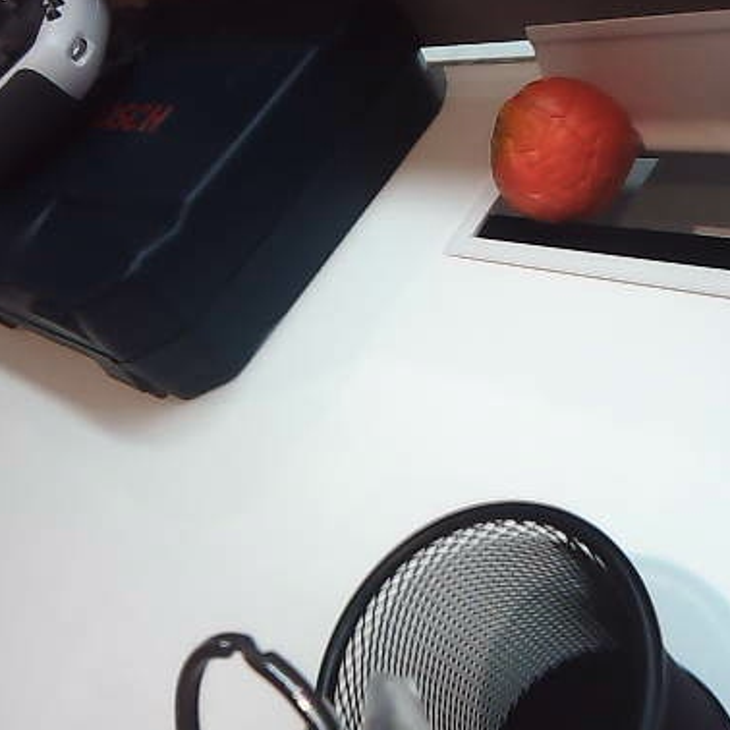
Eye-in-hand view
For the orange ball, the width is 70 millimetres.
